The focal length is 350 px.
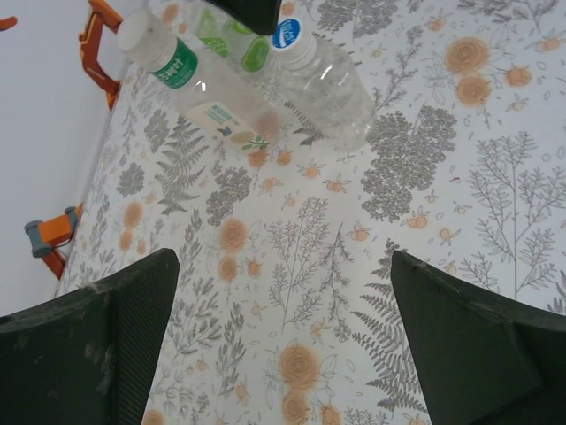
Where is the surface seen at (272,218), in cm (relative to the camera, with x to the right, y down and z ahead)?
(-0.8, 0.6, 41.8)

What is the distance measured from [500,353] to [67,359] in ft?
0.302

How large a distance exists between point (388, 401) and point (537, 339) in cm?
30.1

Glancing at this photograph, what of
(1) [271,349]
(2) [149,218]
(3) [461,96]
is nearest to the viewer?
(3) [461,96]

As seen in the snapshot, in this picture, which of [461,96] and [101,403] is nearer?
[101,403]

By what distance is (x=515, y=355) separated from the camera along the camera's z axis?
0.222 ft

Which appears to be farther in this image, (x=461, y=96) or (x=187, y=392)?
(x=187, y=392)

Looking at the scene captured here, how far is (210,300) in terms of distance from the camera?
43.4 cm

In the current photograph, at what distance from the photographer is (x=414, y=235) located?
339 millimetres

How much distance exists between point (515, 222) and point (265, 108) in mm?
284

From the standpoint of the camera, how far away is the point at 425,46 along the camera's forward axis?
374 mm

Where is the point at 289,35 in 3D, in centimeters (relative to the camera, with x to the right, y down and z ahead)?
(0.7, -13.0, 25.4)

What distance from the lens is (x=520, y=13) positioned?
1.105 feet

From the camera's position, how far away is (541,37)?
32.4 cm

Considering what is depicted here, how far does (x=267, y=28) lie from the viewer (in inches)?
8.80

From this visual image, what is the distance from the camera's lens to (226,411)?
392 mm

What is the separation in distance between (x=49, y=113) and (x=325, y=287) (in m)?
0.535

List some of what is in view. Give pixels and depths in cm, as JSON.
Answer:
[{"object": "green-tinted bottle", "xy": [234, 40], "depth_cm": 40.0}, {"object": "white cap", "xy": [142, 30], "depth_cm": 27.2}, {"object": "green-labelled bottle", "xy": [204, 88], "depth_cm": 32.9}]
